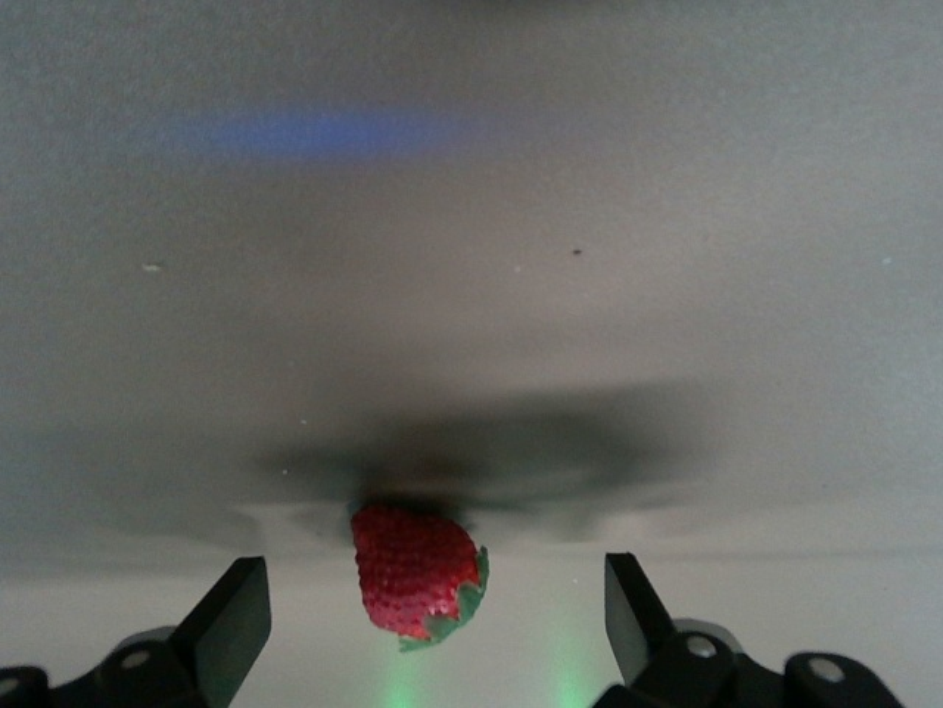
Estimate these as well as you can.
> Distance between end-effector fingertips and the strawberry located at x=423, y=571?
21 mm.
